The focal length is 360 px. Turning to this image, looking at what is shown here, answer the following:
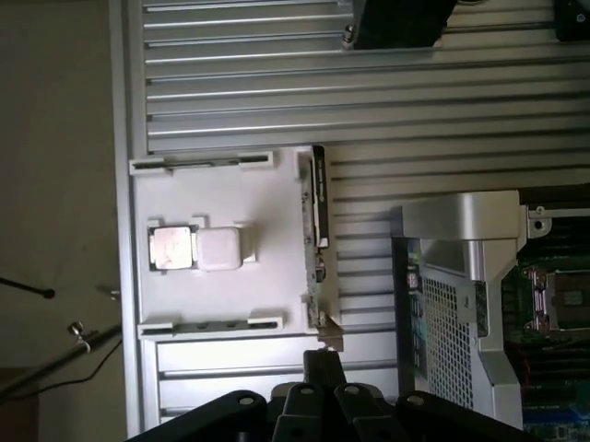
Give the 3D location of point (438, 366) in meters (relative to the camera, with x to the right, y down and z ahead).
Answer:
(0.121, 0.119, 0.303)

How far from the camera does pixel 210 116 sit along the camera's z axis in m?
0.394

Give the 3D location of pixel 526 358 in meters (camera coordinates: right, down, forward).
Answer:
(0.237, 0.136, 0.366)

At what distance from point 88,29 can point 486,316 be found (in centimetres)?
156.2

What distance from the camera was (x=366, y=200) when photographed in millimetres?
391

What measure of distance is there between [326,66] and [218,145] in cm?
14.5

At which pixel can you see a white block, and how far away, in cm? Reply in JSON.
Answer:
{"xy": [218, 246], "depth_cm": 23.9}

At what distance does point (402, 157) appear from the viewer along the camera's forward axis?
0.391 metres

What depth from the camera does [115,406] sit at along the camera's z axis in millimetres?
1243

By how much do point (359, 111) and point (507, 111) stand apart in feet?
0.536

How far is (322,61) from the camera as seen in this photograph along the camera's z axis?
1.289ft

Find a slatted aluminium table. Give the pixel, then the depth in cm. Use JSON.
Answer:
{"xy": [369, 92], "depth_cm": 39.3}

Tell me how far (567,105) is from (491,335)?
0.311 meters

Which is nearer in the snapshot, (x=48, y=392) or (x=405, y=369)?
(x=405, y=369)

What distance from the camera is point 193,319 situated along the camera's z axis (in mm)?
382

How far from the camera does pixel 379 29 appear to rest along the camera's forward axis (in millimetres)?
349

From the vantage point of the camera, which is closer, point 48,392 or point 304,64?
point 304,64

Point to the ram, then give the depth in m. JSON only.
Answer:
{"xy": [320, 213], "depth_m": 0.311}

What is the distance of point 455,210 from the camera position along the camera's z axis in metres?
0.226

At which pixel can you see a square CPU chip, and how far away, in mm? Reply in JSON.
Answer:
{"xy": [171, 246], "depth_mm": 370}

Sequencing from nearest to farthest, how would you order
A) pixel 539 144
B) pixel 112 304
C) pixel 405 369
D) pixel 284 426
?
pixel 284 426
pixel 405 369
pixel 539 144
pixel 112 304

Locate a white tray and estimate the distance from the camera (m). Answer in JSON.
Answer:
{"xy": [267, 284], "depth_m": 0.380}
